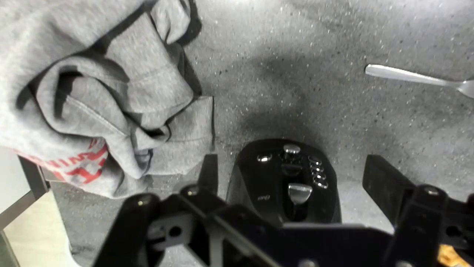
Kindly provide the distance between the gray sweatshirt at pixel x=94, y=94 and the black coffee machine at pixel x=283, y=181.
Around 23.3 centimeters
